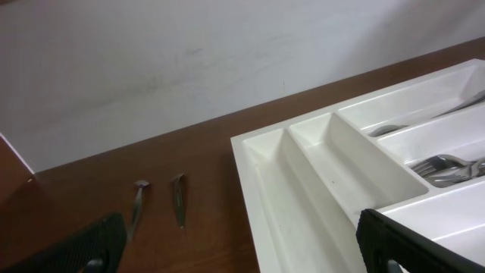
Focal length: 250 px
tool tip to the fork located at <442, 162> along axis ... 18 cm.
left or right the fork located at <442, 162> ... Right.
